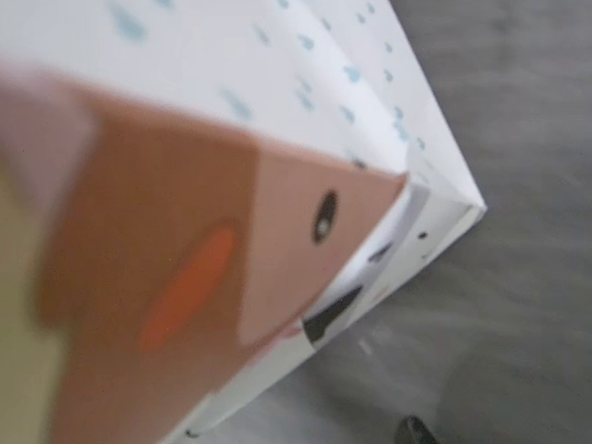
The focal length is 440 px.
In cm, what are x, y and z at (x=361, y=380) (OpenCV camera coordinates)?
(1.6, 3.8, 11.8)

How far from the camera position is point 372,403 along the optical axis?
0.380 feet

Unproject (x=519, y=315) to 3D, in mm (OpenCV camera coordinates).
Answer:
(50, 19, 103)

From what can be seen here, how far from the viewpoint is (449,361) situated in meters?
0.109

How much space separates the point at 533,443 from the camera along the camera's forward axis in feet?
0.325

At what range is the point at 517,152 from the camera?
0.108 metres

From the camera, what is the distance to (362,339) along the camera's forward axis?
0.392 feet

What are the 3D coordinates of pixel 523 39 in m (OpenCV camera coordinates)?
(0.057, -0.044, 0.110)

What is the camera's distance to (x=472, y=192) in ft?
0.352

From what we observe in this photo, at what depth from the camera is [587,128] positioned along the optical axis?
0.333 feet

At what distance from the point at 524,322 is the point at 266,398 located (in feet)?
0.230

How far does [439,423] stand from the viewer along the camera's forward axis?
108 mm

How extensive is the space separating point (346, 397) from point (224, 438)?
0.133ft

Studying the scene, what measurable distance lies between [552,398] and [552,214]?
37 millimetres

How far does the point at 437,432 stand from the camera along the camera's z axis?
0.354ft
